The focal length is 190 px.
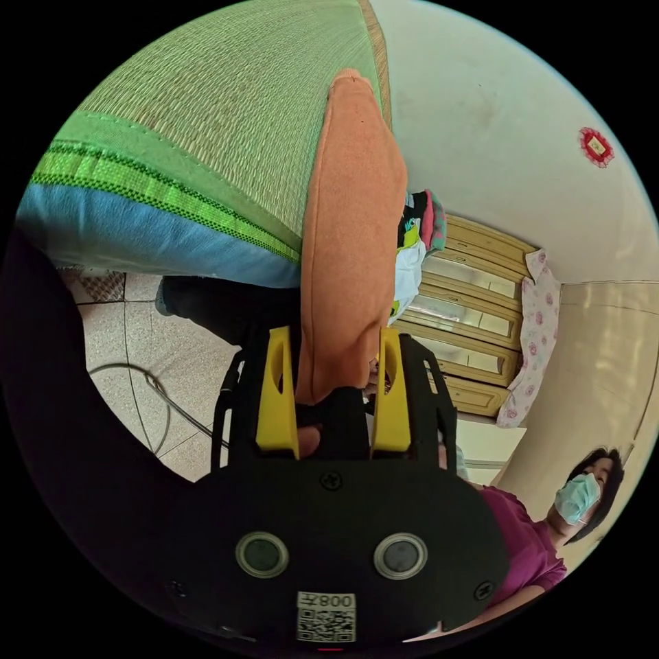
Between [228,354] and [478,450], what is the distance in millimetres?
3209

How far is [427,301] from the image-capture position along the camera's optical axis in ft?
6.728

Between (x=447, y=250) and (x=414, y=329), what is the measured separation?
1.007 m

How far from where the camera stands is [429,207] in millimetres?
1281

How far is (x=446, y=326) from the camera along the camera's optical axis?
2020 mm

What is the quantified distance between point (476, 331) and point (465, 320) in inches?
7.79

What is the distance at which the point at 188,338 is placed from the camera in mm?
799

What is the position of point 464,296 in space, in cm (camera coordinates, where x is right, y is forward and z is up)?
(152.5, 189.7, 43.5)

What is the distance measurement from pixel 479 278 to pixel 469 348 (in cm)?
84.2

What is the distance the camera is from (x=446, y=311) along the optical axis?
2000mm

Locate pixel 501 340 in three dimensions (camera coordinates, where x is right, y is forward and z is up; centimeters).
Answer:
(205.9, 180.6, -6.8)

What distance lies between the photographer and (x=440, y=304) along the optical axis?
2008mm

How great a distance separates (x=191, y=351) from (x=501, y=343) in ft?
9.703

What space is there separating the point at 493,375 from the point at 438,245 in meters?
1.713

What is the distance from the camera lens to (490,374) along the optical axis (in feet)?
6.066

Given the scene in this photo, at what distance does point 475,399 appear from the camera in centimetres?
194.6

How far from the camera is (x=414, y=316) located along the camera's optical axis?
6.956 feet

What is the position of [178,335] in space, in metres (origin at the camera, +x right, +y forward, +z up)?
(-0.738, 0.742, -0.004)
